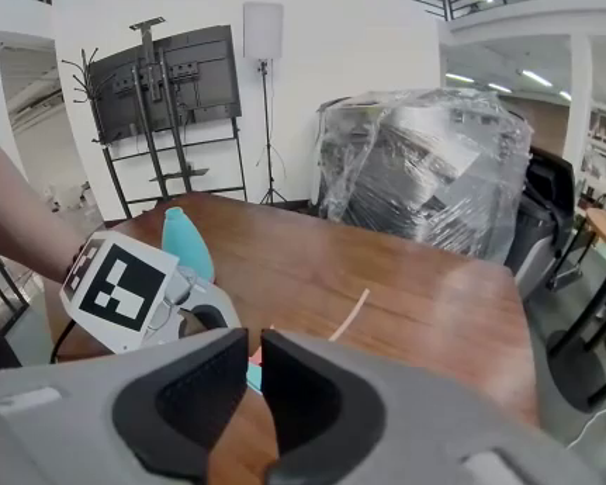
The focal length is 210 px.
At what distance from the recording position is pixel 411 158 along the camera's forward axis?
0.50 m

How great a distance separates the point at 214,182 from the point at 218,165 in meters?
0.15

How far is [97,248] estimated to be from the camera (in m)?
0.11

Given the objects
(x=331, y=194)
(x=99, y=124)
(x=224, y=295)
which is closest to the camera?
(x=224, y=295)

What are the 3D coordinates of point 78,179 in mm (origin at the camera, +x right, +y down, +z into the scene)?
(-4106, -1114, 2464)

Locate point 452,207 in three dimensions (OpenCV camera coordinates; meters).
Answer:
(0.402, -0.085, 0.530)

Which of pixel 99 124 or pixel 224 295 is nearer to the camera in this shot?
pixel 224 295

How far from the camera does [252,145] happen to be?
1555mm

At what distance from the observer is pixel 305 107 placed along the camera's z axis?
152.8 cm

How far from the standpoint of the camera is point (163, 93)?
1009mm

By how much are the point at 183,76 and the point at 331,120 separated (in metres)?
1.13

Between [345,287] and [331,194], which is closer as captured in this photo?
[345,287]

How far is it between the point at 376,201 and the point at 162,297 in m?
0.61

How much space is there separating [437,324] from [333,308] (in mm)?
158

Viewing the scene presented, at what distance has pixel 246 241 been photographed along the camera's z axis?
0.46m

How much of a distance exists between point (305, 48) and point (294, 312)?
1.86 m

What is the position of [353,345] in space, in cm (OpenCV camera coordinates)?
(6.9, 13.4, 27.2)

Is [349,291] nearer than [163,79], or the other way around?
[349,291]

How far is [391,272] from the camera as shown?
39.0cm

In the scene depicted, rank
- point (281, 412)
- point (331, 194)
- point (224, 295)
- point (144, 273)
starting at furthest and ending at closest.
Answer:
1. point (331, 194)
2. point (224, 295)
3. point (144, 273)
4. point (281, 412)

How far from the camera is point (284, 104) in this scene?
1471 millimetres

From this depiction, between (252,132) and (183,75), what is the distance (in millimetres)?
667

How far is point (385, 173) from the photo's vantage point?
567 mm
